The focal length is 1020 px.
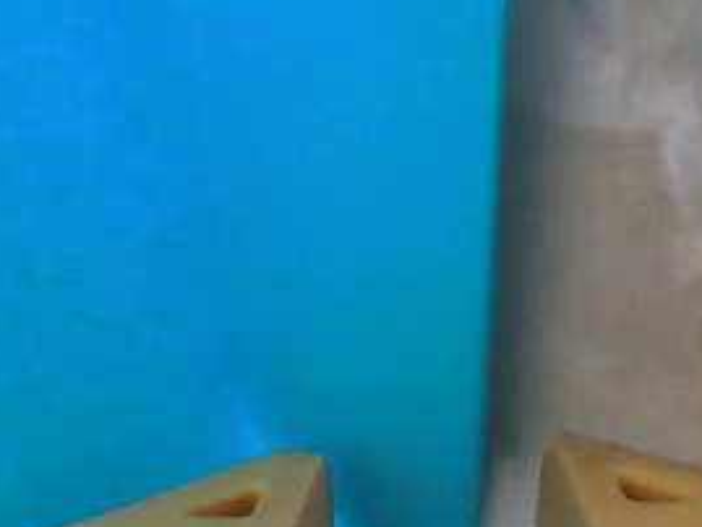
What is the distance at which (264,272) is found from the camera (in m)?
0.098

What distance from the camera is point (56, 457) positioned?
0.332ft

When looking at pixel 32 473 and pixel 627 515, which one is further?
pixel 32 473

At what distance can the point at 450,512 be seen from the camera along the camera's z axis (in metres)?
0.099

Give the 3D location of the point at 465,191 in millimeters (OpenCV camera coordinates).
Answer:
(9, -6, 81)

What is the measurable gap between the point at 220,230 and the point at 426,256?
0.023 m

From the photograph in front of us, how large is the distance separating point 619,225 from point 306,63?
2.9 cm

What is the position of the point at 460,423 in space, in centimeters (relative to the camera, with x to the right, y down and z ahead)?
(1.0, 1.4, 9.3)

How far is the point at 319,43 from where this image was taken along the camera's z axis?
82mm

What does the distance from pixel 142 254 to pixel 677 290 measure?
0.050 m

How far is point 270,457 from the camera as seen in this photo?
9.1 centimetres

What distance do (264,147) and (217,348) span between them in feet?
0.078

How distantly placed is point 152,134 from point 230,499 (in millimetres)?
33

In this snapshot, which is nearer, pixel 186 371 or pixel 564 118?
pixel 564 118

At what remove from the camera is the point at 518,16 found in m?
0.076

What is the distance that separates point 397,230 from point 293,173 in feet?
0.036

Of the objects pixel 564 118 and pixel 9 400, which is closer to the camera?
pixel 564 118

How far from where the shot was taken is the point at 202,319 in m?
0.104

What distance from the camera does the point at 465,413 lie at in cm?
9.2

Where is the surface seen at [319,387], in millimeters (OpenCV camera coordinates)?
(-3, 11, 100)

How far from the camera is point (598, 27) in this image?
0.072 m
